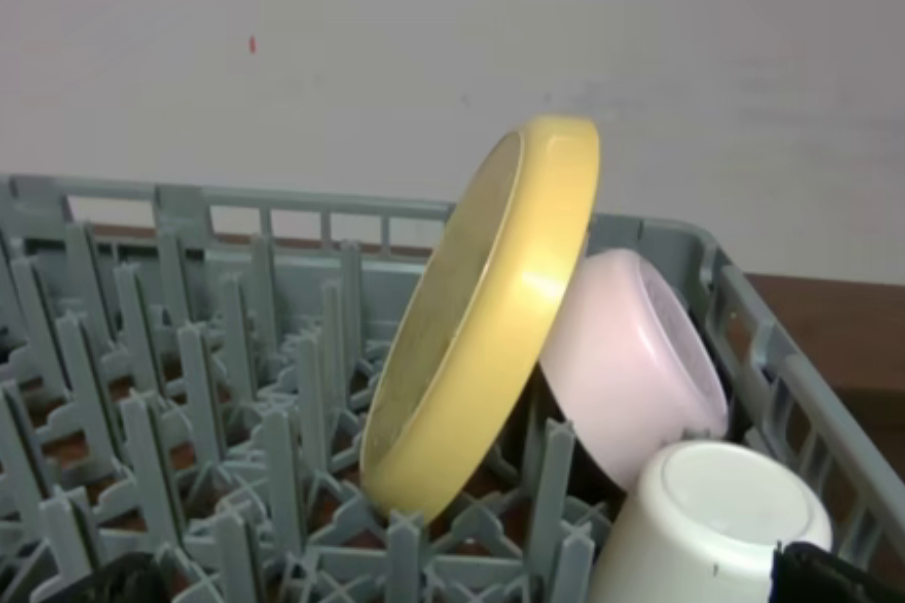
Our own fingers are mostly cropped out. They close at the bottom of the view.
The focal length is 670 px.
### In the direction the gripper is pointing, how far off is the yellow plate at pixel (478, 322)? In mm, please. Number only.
116

